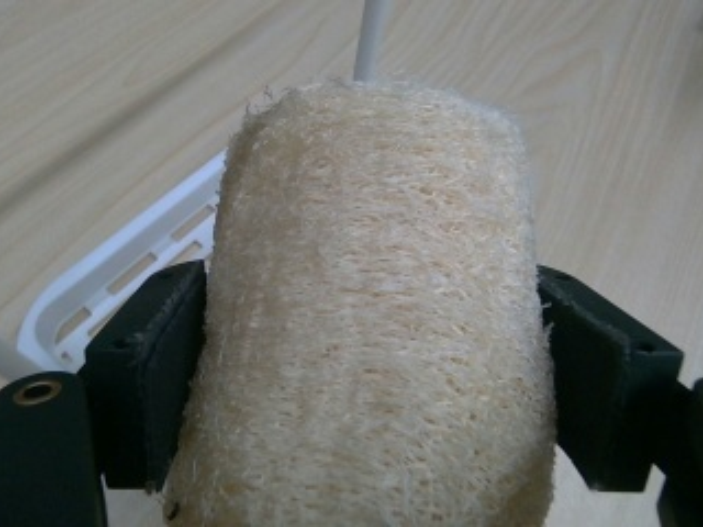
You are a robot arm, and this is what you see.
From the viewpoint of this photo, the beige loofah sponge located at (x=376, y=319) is 6 centimeters away.
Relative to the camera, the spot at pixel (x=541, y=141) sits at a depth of 25 centimeters.
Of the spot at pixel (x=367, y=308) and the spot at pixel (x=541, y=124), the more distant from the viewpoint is the spot at pixel (x=541, y=124).
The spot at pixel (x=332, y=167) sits 7 centimeters from the camera.
